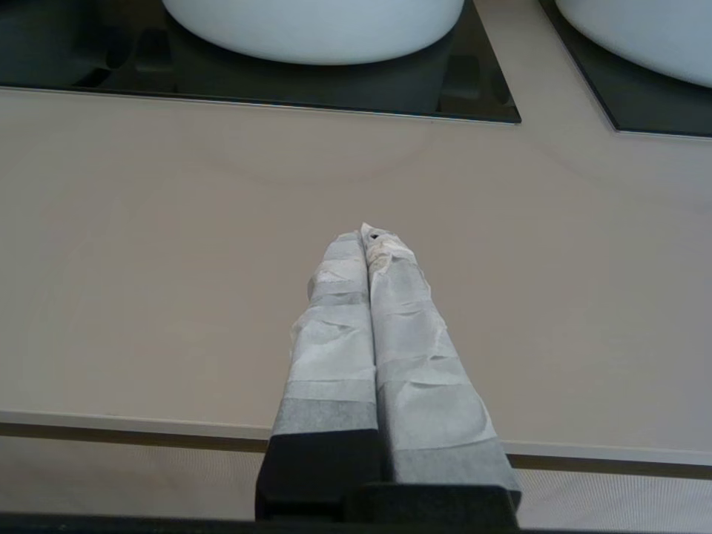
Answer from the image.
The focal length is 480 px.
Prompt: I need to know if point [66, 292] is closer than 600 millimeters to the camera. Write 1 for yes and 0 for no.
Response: 1

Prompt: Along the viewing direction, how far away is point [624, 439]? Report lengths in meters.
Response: 0.241 meters

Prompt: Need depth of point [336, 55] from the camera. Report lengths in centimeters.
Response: 41.4 centimeters

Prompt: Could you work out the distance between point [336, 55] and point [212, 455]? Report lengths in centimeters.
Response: 33.9 centimeters

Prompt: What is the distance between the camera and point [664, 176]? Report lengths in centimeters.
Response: 37.7 centimeters

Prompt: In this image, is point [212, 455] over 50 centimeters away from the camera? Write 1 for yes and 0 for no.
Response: 0

